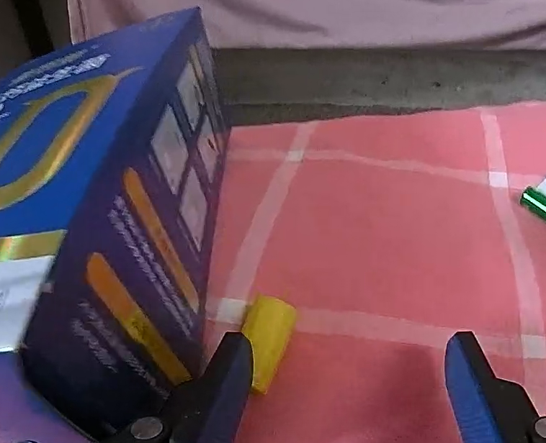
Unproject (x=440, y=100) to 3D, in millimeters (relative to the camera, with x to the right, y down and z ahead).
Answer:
(414, -310, 1026)

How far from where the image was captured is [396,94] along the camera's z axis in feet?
3.424

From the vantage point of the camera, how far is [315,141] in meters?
0.216

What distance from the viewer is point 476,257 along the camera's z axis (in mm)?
147

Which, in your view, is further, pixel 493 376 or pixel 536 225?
pixel 536 225

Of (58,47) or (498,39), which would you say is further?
(58,47)

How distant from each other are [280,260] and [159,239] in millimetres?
55

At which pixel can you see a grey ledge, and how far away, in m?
[415, 77], 1.001 m

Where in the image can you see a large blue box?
[19, 213]

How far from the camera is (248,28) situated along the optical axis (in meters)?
0.880

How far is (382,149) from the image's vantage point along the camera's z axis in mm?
205

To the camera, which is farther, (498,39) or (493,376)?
(498,39)

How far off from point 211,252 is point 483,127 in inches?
6.09

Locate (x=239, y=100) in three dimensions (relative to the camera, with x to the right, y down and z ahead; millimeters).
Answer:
(-94, -319, 1140)

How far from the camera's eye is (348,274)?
0.148 meters

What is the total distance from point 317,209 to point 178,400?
0.108m

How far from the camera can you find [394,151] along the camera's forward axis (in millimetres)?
203

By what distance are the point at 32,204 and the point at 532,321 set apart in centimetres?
14.3

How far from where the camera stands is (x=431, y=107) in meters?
1.045
